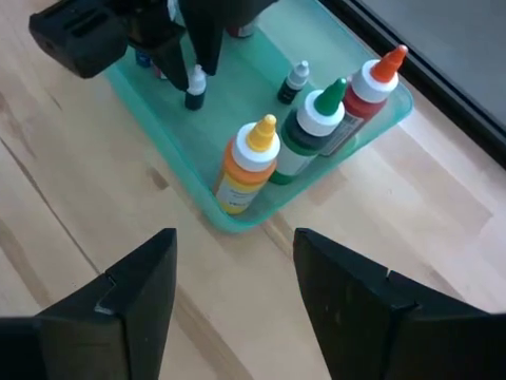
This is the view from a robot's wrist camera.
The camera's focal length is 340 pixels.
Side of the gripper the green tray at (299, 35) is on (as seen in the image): right
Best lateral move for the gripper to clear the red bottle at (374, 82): left.
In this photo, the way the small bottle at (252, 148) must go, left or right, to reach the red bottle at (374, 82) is right.
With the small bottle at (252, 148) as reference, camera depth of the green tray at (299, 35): farther.
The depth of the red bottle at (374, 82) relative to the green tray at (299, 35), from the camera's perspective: closer.
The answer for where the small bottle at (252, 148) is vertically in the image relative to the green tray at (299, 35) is down.
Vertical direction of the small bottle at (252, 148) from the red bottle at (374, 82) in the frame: down
